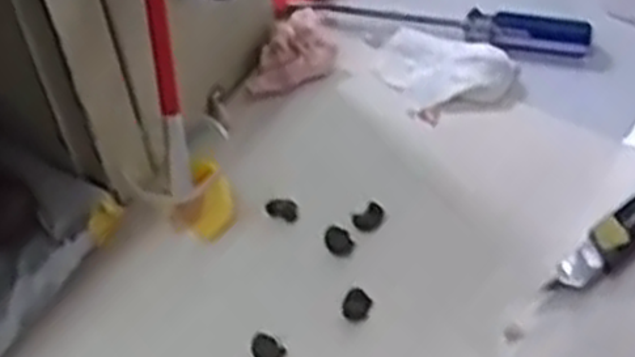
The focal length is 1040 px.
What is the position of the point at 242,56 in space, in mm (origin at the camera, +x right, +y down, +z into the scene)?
(-29, -48, 411)

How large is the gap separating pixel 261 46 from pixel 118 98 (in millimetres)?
79

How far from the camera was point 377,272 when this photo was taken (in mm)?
356

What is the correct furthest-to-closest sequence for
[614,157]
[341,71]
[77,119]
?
[341,71], [614,157], [77,119]

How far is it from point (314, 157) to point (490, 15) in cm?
9.6

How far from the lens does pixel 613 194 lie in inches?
14.59

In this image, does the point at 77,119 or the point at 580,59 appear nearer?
the point at 77,119

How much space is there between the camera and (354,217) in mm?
369

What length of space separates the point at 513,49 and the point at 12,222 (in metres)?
0.204

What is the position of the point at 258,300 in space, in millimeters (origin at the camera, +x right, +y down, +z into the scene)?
(-20, 41, 356)

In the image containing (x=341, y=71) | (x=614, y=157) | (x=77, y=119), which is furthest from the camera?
(x=341, y=71)

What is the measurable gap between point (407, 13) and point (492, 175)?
87mm

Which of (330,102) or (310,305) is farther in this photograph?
(330,102)

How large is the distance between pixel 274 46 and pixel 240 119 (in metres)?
0.034

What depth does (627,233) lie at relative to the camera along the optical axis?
1.122ft

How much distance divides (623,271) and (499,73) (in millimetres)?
94

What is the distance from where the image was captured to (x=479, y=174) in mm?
380

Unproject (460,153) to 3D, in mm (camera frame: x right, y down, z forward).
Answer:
(53, -9, 385)

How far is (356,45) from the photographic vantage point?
1.405 feet

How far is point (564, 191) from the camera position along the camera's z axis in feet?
1.240

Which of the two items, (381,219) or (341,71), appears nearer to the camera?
(381,219)

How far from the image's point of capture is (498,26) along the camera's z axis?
0.414 m

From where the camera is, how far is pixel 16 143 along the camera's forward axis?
1.228 feet
